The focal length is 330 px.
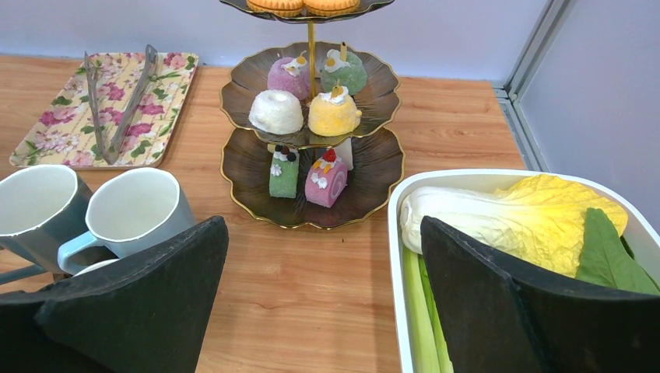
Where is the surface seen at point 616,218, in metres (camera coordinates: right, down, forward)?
(0.278, 0.033, 0.316)

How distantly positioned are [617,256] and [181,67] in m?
0.702

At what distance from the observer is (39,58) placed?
654 mm

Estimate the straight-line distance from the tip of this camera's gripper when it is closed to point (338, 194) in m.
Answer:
0.293

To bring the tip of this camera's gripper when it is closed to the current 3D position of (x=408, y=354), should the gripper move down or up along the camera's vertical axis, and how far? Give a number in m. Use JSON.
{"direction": "down", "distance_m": 0.116}

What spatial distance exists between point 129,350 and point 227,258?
0.333 m

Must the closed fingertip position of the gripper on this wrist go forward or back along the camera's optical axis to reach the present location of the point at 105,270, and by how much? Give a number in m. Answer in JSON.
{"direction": "back", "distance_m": 0.061}

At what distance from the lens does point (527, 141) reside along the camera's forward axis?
1.938 feet

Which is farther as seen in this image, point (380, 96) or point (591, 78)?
point (591, 78)

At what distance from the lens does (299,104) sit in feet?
1.160

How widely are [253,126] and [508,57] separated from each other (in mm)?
541

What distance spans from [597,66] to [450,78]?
0.248 meters

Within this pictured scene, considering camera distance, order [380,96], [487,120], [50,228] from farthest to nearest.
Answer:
[487,120] > [380,96] > [50,228]

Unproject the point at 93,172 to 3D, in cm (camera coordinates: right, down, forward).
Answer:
(-33.6, -1.8, 47.7)

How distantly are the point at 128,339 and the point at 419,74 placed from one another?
27.08 inches

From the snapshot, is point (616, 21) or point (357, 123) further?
point (616, 21)

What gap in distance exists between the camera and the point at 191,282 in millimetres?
112

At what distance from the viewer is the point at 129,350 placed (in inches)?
3.05

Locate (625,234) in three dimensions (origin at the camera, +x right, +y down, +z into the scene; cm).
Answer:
(31.9, 5.3, 35.3)

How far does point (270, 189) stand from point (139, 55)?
446 mm

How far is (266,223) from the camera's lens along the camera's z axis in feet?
1.412

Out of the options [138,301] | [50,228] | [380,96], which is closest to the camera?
[138,301]

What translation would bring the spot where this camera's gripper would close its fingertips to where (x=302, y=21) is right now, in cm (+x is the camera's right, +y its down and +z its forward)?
(-1.4, -15.4, 12.8)

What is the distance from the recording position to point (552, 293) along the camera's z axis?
6.6 cm

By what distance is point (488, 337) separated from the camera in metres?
0.090

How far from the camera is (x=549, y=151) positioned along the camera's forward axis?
1.855 ft
